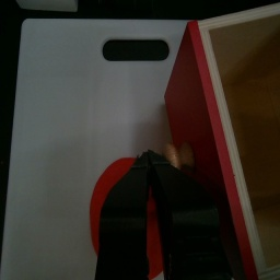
Tell me the distance between the camera and the spot at (255,119).
about 20.8 cm
Tell me the distance between the camera and the spot at (152,14).
about 23.6 cm
Tell me the distance between the camera and the spot at (18,110).
about 20.9 cm
Tell me the distance between the camera and the spot at (216,9).
about 24.1 cm
Tell me the distance between the camera and the spot at (161,15).
about 23.7 cm
